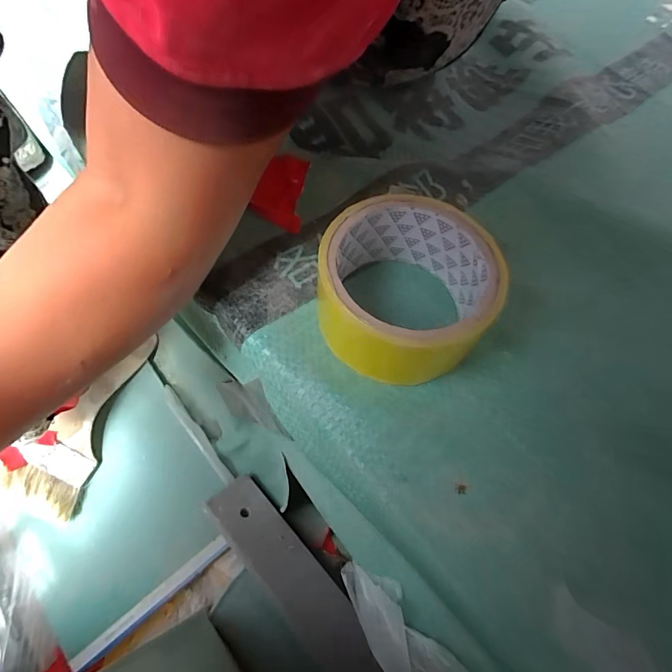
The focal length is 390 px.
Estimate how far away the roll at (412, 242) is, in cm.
20.8
